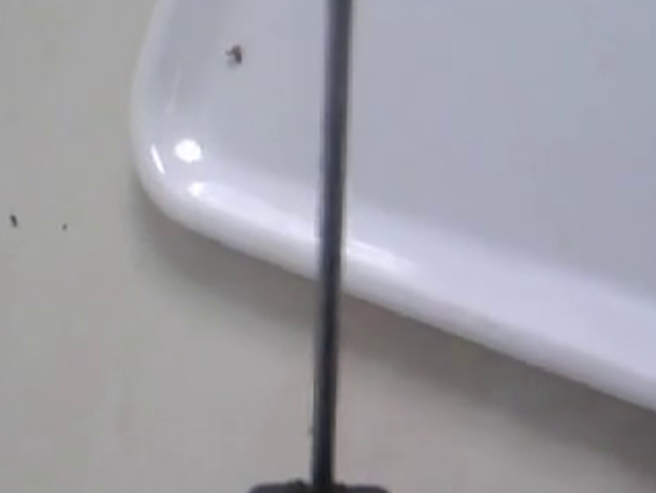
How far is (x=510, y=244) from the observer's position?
8.35 inches

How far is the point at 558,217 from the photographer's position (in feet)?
0.681

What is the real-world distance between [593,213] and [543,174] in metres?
0.013

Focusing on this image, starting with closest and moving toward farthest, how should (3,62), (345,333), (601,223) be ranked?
1. (601,223)
2. (345,333)
3. (3,62)

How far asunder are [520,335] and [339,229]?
1.99 inches

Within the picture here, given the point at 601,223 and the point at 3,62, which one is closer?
the point at 601,223

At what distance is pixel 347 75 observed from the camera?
0.237 meters

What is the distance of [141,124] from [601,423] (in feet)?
0.439

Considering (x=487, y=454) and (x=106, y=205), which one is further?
(x=106, y=205)

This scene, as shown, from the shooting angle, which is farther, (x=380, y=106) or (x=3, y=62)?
(x=3, y=62)

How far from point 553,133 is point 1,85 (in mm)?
168

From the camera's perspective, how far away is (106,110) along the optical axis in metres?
0.275

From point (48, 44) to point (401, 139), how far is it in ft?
0.388

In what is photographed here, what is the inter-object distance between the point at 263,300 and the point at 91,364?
0.056 m

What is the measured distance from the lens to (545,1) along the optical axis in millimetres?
215

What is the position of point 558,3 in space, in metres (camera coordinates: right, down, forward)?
(0.047, -0.050, 0.214)

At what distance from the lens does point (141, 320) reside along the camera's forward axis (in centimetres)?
26.0

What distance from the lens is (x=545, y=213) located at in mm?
209

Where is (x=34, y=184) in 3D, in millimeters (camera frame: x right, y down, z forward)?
(-83, -17, 286)

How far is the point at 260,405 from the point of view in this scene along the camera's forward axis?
0.783 ft

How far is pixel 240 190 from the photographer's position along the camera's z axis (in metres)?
0.246

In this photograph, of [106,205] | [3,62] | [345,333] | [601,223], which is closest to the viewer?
[601,223]

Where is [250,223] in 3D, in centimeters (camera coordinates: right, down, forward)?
(-1.8, -0.5, 23.9)
